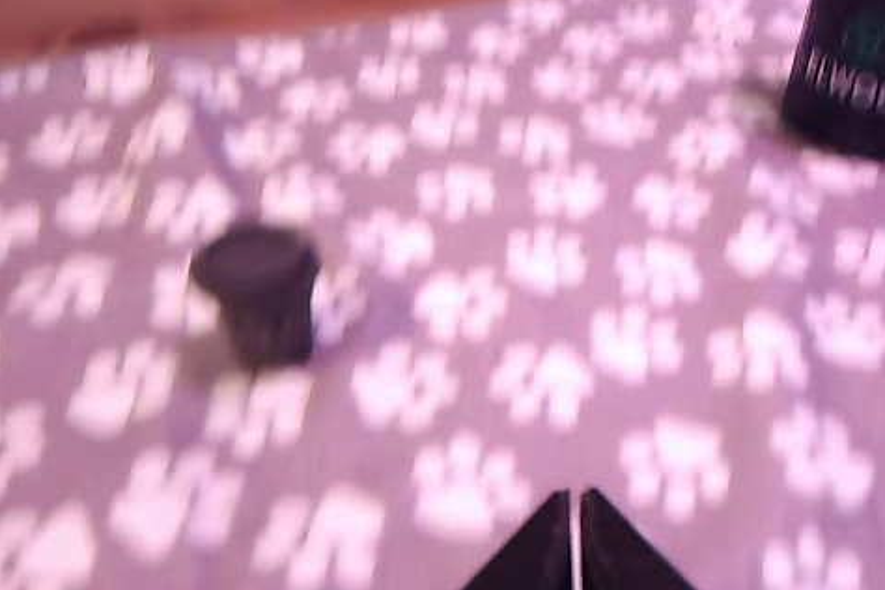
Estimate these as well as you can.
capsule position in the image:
x=262, y=292
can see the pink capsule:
no
